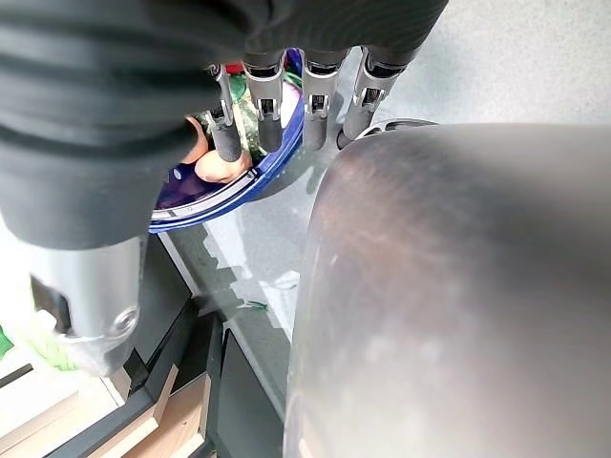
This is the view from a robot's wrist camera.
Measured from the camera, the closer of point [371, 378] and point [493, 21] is point [371, 378].
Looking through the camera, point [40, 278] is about 60 mm away.
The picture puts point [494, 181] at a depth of 90 mm.
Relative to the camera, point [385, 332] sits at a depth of 82 mm.
